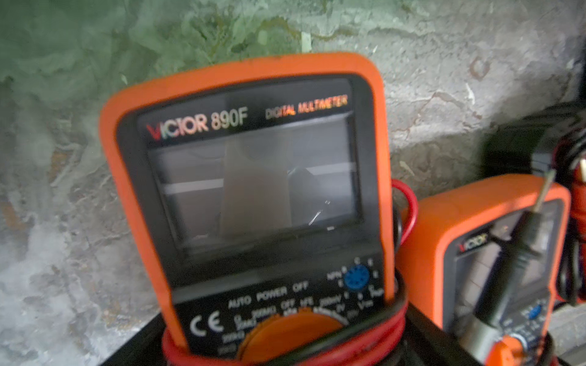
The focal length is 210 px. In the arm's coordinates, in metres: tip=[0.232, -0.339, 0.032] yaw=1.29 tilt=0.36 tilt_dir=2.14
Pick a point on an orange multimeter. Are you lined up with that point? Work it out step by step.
Orange multimeter: pixel (468, 217)
Going straight down, the gripper lands at: (279, 277)
Offset right in the picture ≈ 0.069 m
Offset up in the picture ≈ 0.041 m
Picture right, in the arm's axes = (cos(yaw), sin(yaw)) = (cos(1.29), sin(1.29)) = (0.277, 0.961)
Picture up, in the arm's axes = (-sin(yaw), cos(yaw)) = (-0.961, 0.277)
Move = offset right × picture right + offset up × picture up = 0.069 × (0.277, 0.961) + 0.041 × (-0.961, 0.277) = (-0.020, 0.078) m
New position = tip + move = (0.232, -0.339) + (-0.020, 0.078) = (0.212, -0.261) m
Length of the move = √((-0.020)² + 0.078²) = 0.081 m
Lined up (within 0.02 m)? 0.081 ≥ 0.02, so no
